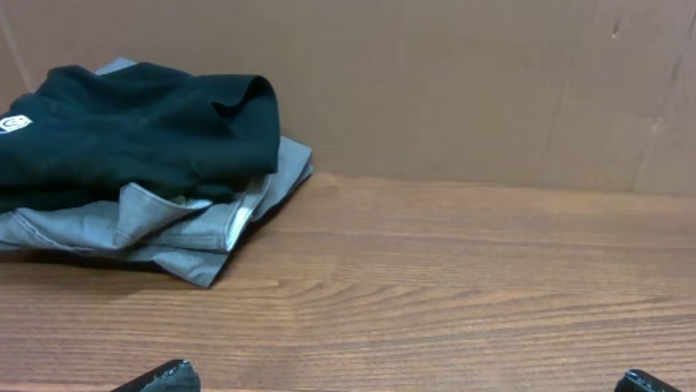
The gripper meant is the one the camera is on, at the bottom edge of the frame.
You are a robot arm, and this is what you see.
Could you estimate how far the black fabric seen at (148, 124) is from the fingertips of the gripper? roughly 16.0 inches
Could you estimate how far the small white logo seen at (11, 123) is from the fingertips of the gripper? roughly 17.4 inches
